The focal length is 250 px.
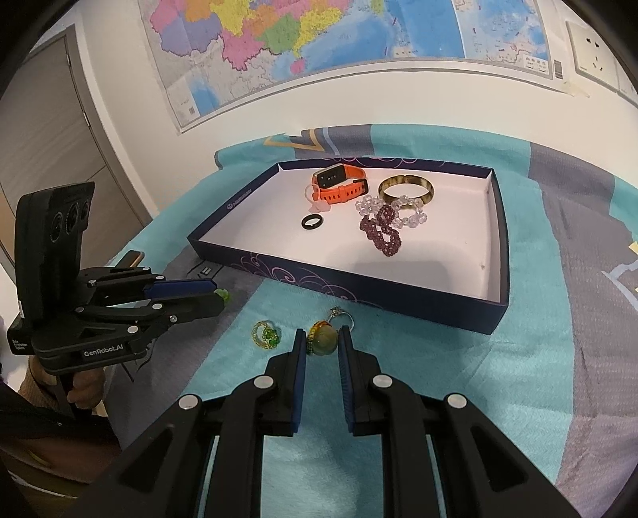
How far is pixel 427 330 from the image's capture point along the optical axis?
13.9cm

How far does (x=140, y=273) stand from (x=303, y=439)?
181 mm

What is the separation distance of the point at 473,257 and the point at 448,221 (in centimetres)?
5.1

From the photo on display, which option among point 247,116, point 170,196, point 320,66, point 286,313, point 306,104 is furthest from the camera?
point 170,196

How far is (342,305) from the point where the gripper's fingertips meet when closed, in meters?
0.047

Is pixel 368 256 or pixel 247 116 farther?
pixel 247 116

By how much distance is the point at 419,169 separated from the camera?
0.245 m

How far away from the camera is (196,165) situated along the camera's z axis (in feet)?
2.229

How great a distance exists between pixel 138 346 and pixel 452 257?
22.4cm

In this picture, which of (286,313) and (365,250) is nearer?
(286,313)

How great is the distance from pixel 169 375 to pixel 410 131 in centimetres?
42.4

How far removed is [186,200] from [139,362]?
0.374 metres

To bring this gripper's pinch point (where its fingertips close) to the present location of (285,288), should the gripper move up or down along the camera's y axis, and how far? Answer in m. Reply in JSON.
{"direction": "up", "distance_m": 0.026}

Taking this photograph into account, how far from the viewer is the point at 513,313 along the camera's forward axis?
12.5 centimetres

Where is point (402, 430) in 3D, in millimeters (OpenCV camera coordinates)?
(22, 42, 54)

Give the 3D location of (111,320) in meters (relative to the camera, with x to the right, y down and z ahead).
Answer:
(-0.125, 0.027, 0.105)

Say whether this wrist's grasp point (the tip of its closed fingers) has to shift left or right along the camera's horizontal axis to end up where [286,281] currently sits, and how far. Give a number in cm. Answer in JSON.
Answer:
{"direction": "left", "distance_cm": 2.8}

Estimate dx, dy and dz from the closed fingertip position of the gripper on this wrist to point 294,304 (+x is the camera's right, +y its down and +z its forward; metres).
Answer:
(-0.020, -0.015, 0.054)

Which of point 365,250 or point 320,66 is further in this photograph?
point 320,66

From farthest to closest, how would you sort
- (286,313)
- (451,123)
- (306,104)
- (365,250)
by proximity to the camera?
(306,104)
(451,123)
(365,250)
(286,313)

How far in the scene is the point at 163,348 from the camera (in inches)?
7.19

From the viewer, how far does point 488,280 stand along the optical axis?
0.484 feet

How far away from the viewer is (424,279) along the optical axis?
166 mm

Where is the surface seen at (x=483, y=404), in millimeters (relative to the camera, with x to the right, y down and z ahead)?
(88, 69, 96)

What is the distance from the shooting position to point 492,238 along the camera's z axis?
0.172 metres

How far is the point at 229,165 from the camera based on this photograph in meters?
0.548

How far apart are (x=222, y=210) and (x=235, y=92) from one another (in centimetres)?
35.8
